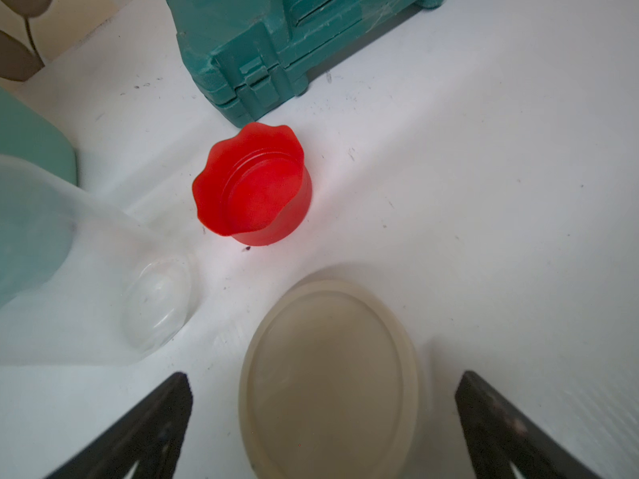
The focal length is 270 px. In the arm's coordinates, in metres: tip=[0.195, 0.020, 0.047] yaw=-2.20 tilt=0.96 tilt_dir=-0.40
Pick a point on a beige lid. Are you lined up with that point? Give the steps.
Beige lid: at (328, 383)
Where the gripper would land if lowered straight down: (343, 385)
Error right in the picture ≈ -0.007 m
Error up in the picture ≈ 0.001 m
Picture right, in the arm's axes = (cos(yaw), sin(yaw)) = (cos(-2.20), sin(-2.20)) = (-0.589, -0.808)
Picture up, in the arm's axes = (-sin(yaw), cos(yaw)) = (0.808, -0.589)
Move = error right · picture right + error up · picture up = -0.007 · (-0.589, -0.808) + 0.001 · (0.808, -0.589) = (0.005, 0.005) m
New position = tip + move = (0.195, 0.020) + (0.005, 0.005) = (0.200, 0.025) m
Distance to move = √(0.005² + 0.005²) = 0.007 m
Lined up (within 0.02 m)? 0.007 < 0.02, so yes
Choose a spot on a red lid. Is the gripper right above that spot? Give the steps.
Red lid: at (251, 188)
Where the gripper would land if lowered straight down: (343, 385)
Error right in the picture ≈ -0.061 m
Error up in the picture ≈ 0.113 m
Picture right, in the arm's axes = (cos(yaw), sin(yaw)) = (cos(-2.20), sin(-2.20)) = (-0.589, -0.808)
Picture up, in the arm's axes = (-sin(yaw), cos(yaw)) = (0.808, -0.589)
Move = error right · picture right + error up · picture up = -0.061 · (-0.589, -0.808) + 0.113 · (0.808, -0.589) = (0.127, -0.017) m
New position = tip + move = (0.195, 0.020) + (0.127, -0.017) = (0.322, 0.003) m
Distance to move = √(0.127² + (-0.017)²) = 0.128 m
Lined up (within 0.02 m)? 0.128 ≥ 0.02, so no
